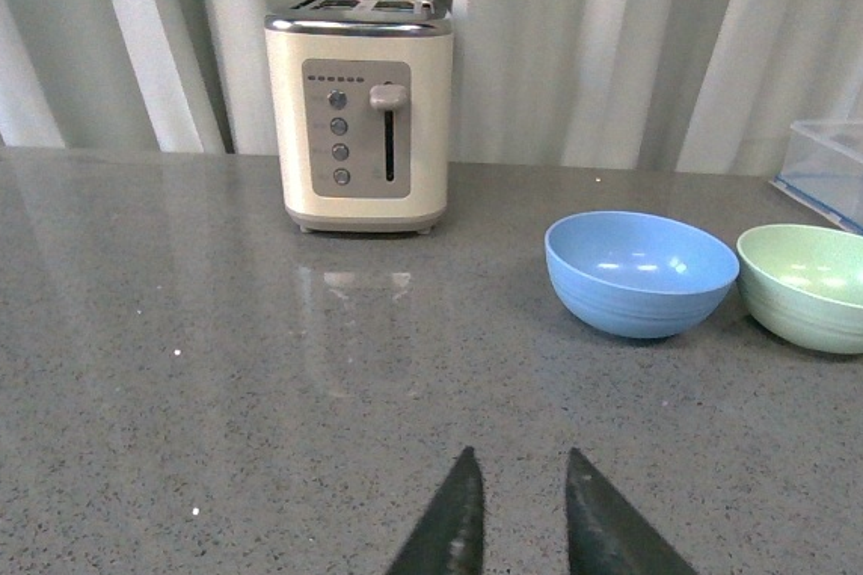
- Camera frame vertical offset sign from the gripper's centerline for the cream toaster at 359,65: up
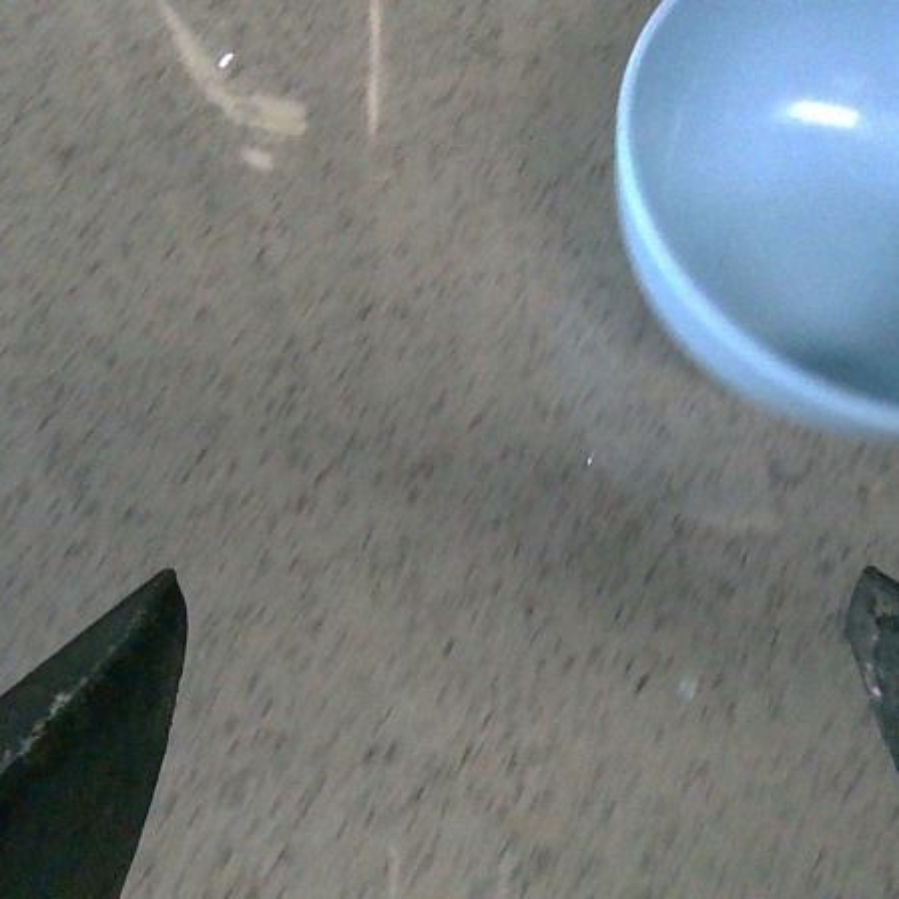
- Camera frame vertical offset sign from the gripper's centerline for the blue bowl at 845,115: up
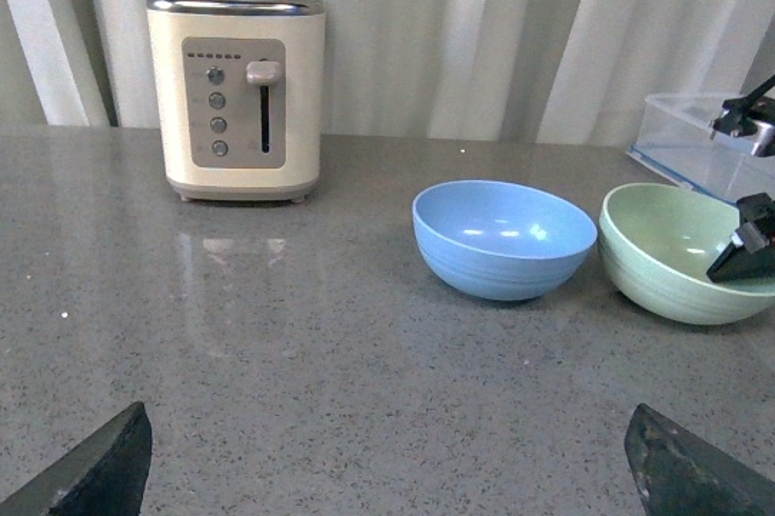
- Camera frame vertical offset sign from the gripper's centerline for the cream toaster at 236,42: up
